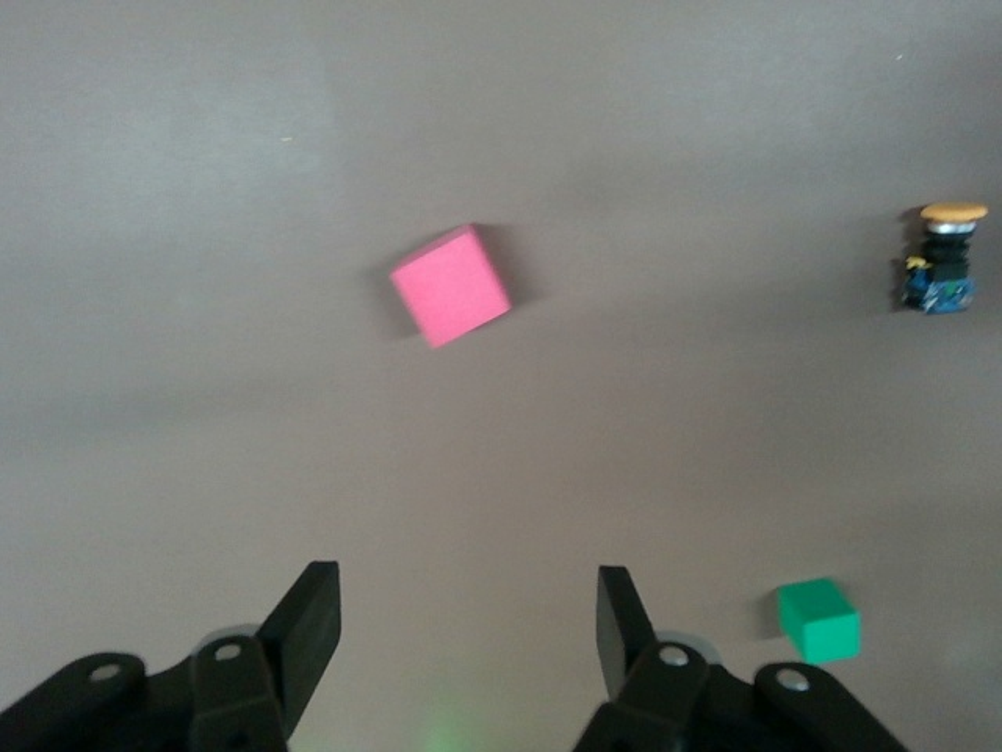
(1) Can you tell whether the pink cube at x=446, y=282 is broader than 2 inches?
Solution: Yes.
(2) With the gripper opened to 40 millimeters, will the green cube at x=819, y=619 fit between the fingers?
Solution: No.
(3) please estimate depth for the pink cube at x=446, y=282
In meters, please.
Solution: 0.41 meters.
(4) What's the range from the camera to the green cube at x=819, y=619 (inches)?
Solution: 21 inches.
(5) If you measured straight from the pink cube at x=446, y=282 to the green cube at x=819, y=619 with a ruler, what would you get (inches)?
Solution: 17 inches.
